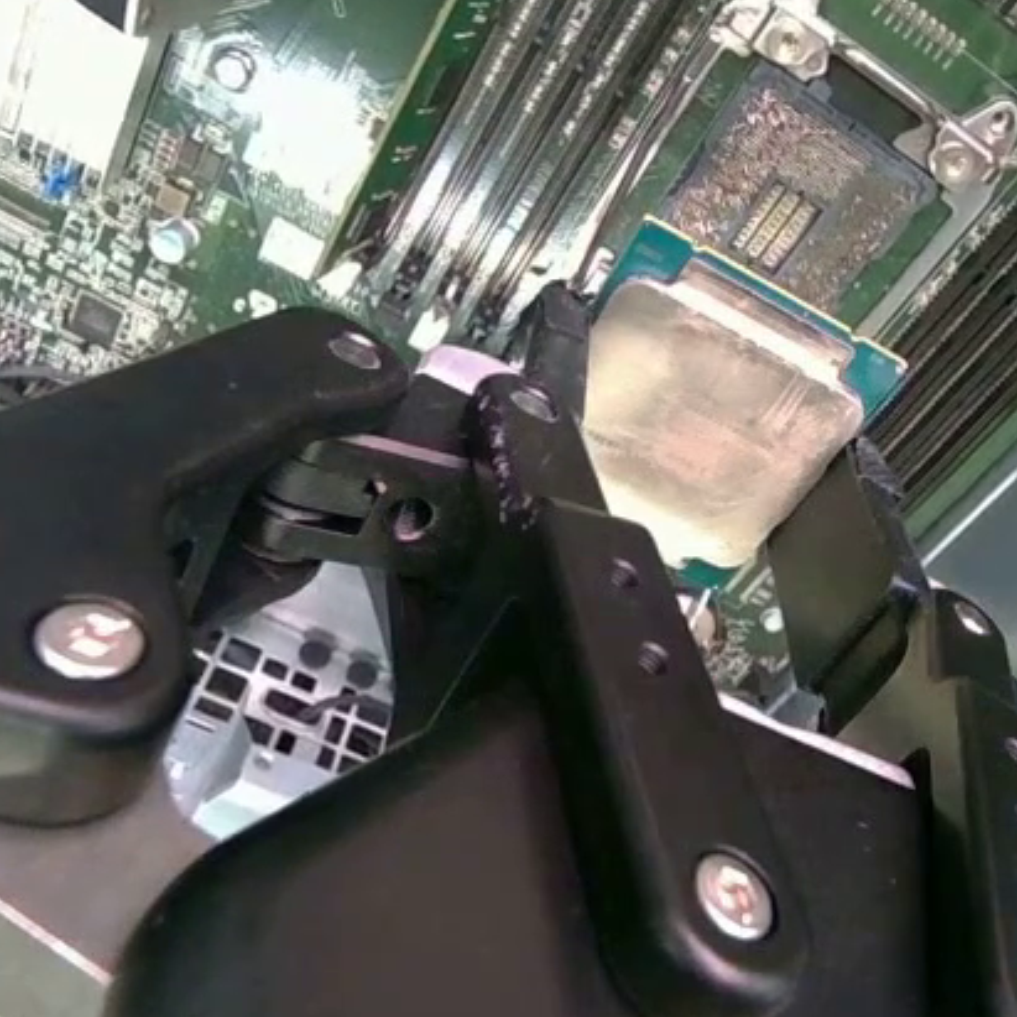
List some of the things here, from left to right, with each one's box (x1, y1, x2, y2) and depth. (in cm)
1. gray plastic grid part: [163, 614, 391, 839]; 30.8 cm
2. metal CPU socket: [663, 67, 935, 312]; 22.3 cm

